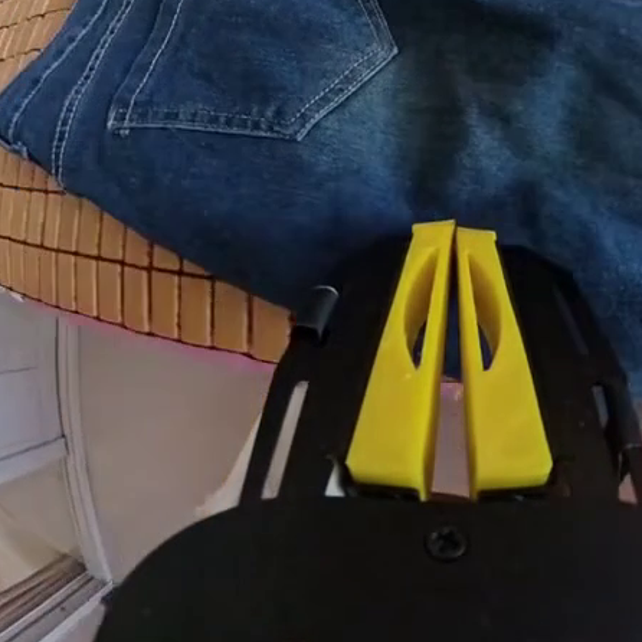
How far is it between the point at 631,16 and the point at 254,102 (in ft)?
0.76

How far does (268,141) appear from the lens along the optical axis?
215mm

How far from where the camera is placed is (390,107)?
0.20m

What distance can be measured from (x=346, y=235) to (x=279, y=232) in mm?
37

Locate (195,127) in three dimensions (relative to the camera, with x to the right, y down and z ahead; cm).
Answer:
(-8.3, -11.0, 22.9)

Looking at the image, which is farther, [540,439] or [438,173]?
[438,173]

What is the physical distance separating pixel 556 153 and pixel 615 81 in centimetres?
5.7

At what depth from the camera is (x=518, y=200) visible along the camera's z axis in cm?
17.8

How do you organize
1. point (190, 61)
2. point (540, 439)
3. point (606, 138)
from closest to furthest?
point (540, 439)
point (606, 138)
point (190, 61)

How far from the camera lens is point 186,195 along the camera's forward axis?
0.776 feet

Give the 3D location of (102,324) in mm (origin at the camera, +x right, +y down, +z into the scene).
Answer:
(-166, 10, 298)

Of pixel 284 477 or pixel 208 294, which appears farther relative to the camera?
pixel 208 294

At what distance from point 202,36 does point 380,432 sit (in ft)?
0.87

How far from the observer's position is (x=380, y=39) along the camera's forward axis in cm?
19.4

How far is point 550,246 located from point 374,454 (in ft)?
0.51

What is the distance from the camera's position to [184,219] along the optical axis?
0.24 m

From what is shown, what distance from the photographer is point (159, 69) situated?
23.5 centimetres

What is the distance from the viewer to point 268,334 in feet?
0.82

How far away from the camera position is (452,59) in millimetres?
182

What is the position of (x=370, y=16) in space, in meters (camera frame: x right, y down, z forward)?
(0.018, -0.177, 0.195)

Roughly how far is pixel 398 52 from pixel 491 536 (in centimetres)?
23.2

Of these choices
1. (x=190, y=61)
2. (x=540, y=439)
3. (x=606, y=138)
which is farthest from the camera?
(x=190, y=61)

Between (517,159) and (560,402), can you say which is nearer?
(560,402)
